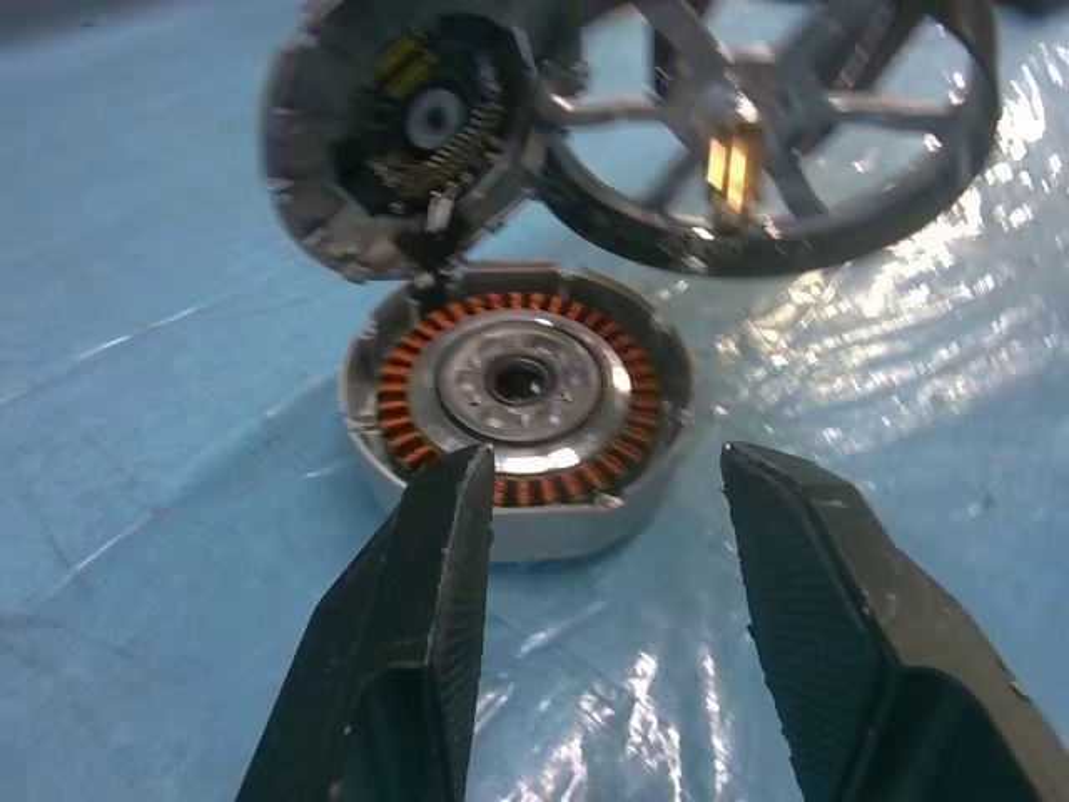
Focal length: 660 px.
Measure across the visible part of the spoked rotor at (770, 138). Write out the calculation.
Physical size ≈ 9.2 cm
Endpoints: (547, 138), (993, 138)
Size in pixels = 993 − 547 = 446 px
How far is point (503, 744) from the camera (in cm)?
14.4
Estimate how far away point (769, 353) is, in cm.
23.0
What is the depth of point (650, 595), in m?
0.169
